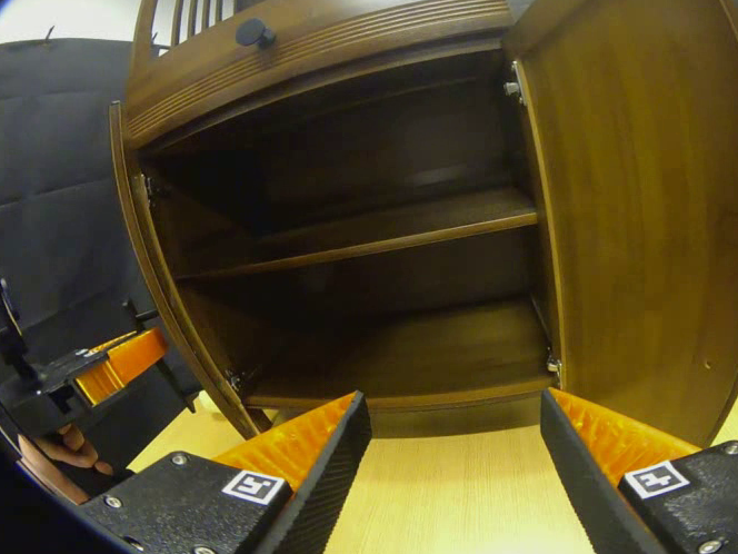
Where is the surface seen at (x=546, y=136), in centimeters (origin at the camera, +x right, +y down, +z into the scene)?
(15.4, -14.2, 26.3)

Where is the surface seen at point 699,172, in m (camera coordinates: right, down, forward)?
(0.129, -0.044, 0.090)

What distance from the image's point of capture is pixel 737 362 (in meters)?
0.08

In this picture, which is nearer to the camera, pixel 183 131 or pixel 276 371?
pixel 183 131

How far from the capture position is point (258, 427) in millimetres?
603

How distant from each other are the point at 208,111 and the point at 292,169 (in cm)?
33.3

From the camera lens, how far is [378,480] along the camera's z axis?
46.9 centimetres

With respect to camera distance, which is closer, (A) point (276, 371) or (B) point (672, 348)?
(B) point (672, 348)

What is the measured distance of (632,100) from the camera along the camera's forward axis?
119mm

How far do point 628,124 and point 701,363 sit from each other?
14.8 cm

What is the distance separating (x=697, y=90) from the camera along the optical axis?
0.232ft

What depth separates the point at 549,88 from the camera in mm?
221

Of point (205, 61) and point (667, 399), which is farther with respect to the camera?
point (205, 61)

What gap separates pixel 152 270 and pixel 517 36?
57.8 centimetres

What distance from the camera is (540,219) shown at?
34.5 centimetres

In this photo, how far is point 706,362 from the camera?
0.11 m

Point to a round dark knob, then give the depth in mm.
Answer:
[251,32], 307 mm
